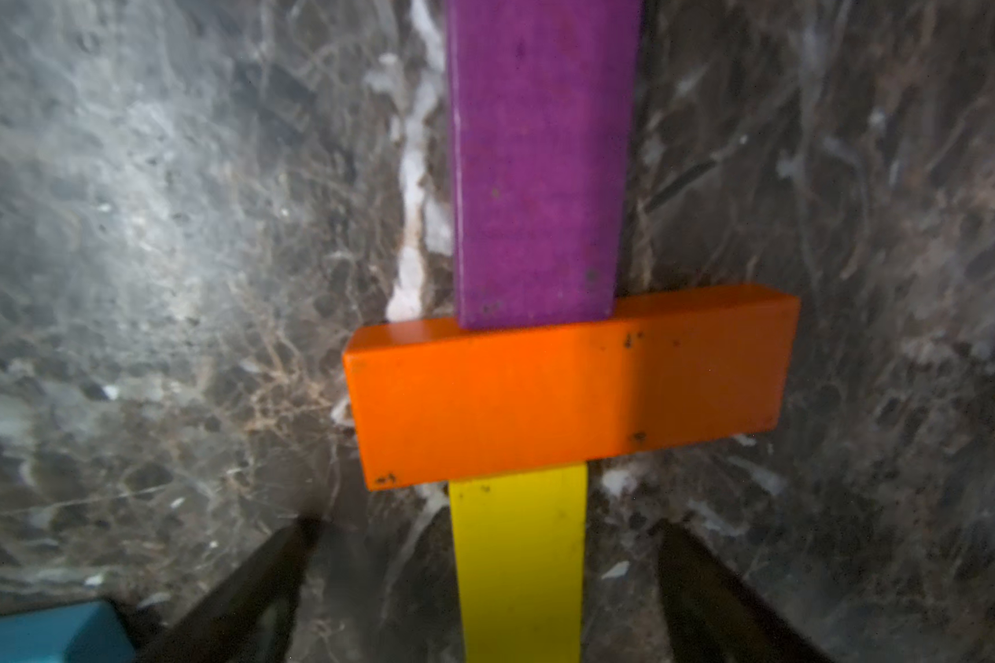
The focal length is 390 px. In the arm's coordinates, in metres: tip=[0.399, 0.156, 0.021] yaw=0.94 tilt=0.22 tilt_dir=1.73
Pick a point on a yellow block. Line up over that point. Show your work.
Yellow block: pixel (517, 563)
Where the gripper would land: (475, 547)
Error right in the picture ≈ 0.008 m
Error up in the picture ≈ 0.002 m
Picture right, in the arm's axes = (cos(yaw), sin(yaw)) = (cos(0.94), sin(0.94)) = (0.590, 0.808)
Picture up, in the arm's axes = (-sin(yaw), cos(yaw)) = (-0.808, 0.590)
Move = error right × picture right + error up × picture up = 0.008 × (0.590, 0.808) + 0.002 × (-0.808, 0.590) = (0.003, 0.008) m
Target = tip + move = (0.399, 0.156) + (0.003, 0.008) = (0.402, 0.164) m
Distance to move = √(0.003² + 0.008²) = 0.009 m
Lined up already (within 0.02 m)? 0.009 < 0.02, so yes
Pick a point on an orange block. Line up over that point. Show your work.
Orange block: pixel (572, 383)
Where the gripper would land: (475, 547)
Error right in the picture ≈ 0.016 m
Error up in the picture ≈ 0.044 m
Picture right, in the arm's axes = (cos(yaw), sin(yaw)) = (cos(0.94), sin(0.94)) = (0.590, 0.808)
Picture up, in the arm's axes = (-sin(yaw), cos(yaw)) = (-0.808, 0.590)
Move = error right × picture right + error up × picture up = 0.016 × (0.590, 0.808) + 0.044 × (-0.808, 0.590) = (-0.026, 0.039) m
Target = tip + move = (0.399, 0.156) + (-0.026, 0.039) = (0.373, 0.195) m
Distance to move = √((-0.026)² + 0.039²) = 0.047 m
Lined up already (within 0.02 m)? 0.047 ≥ 0.02, so no
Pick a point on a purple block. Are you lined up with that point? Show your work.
Purple block: pixel (537, 149)
Where the gripper would land: (475, 547)
Error right in the picture ≈ 0.007 m
Error up in the picture ≈ 0.083 m
Picture right, in the arm's axes = (cos(yaw), sin(yaw)) = (cos(0.94), sin(0.94)) = (0.590, 0.808)
Picture up, in the arm's axes = (-sin(yaw), cos(yaw)) = (-0.808, 0.590)
Move = error right × picture right + error up × picture up = 0.007 × (0.590, 0.808) + 0.083 × (-0.808, 0.590) = (-0.063, 0.055) m
Target = tip + move = (0.399, 0.156) + (-0.063, 0.055) = (0.336, 0.211) m
Distance to move = √((-0.063)² + 0.055²) = 0.084 m
Lined up (within 0.02 m)? 0.084 ≥ 0.02, so no
